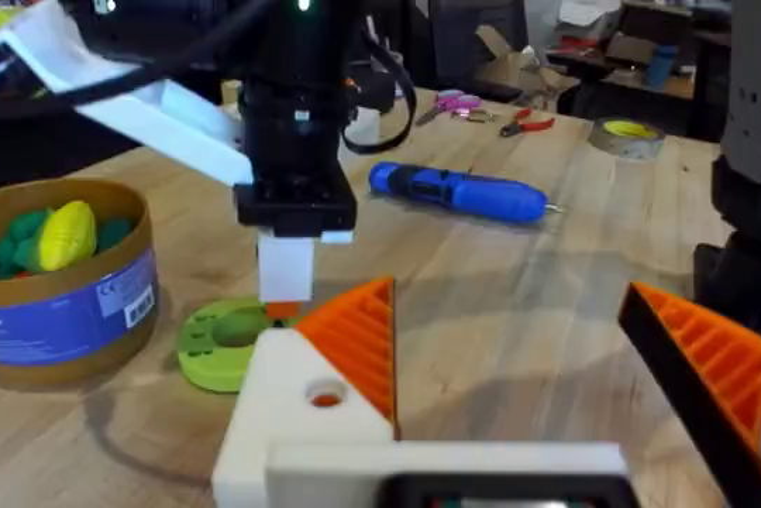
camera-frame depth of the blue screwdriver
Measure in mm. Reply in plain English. It's roughly 573 mm from the lens.
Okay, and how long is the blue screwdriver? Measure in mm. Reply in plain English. Looks like 204 mm.
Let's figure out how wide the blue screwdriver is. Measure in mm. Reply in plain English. Around 44 mm, I'd say.
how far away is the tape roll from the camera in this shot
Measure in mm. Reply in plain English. 764 mm or so.
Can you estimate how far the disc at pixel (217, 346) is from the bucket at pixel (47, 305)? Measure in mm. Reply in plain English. Close to 107 mm.
